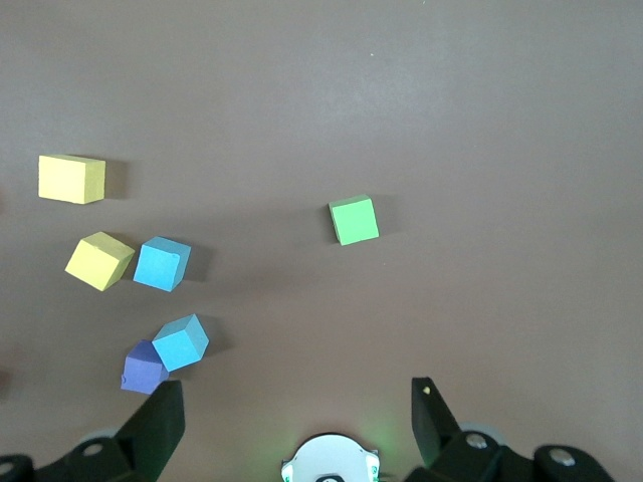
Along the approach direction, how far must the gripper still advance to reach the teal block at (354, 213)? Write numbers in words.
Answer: forty-two centimetres
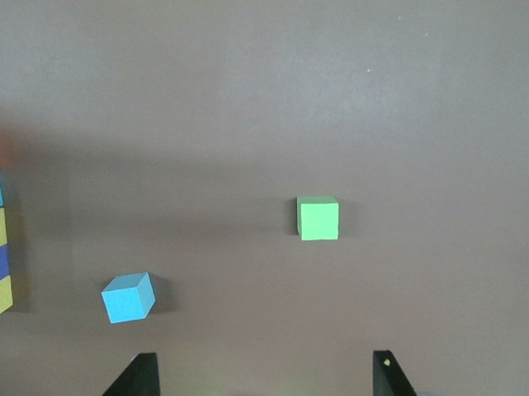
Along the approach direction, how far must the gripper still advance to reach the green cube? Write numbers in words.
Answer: forty-one centimetres
